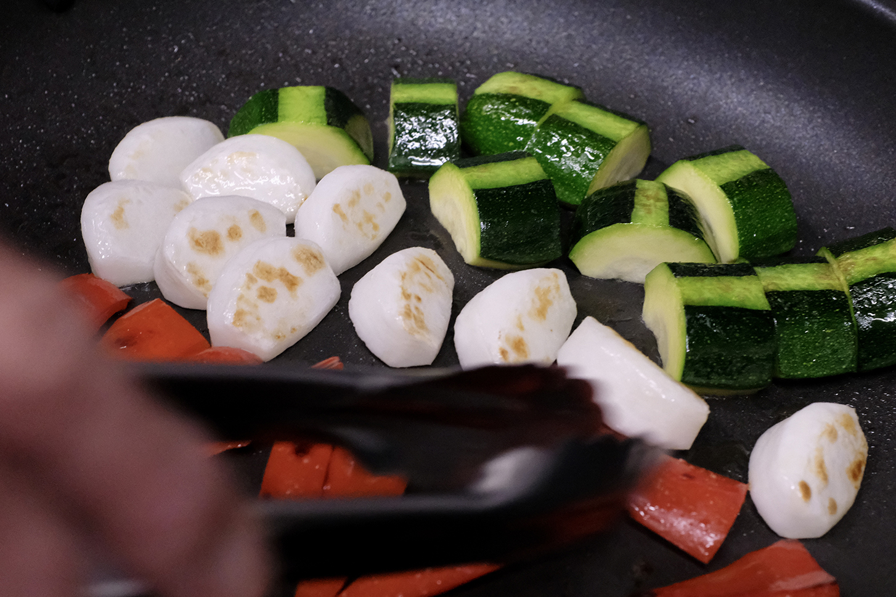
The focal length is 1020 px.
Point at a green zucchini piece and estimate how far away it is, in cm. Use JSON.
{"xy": [635, 231], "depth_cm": 32.2}
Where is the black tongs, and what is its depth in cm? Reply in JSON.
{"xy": [445, 453], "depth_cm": 21.2}
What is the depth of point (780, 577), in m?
0.25
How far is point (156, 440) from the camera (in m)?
0.20
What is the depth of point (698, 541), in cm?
27.0
